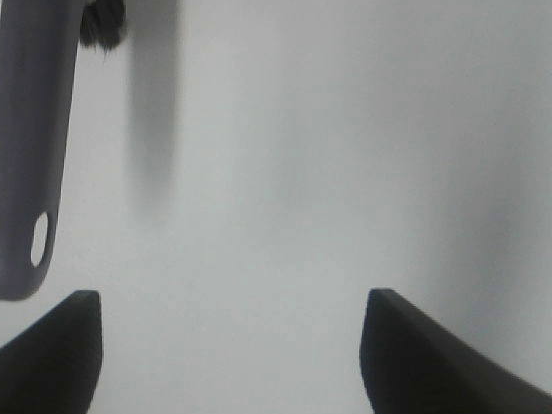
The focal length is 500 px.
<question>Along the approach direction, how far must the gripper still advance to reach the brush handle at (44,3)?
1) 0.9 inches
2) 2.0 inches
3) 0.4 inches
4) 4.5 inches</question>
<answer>4</answer>
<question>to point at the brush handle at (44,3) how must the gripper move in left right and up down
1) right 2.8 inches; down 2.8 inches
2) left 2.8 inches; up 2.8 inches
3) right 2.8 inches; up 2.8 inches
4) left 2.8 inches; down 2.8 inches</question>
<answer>2</answer>
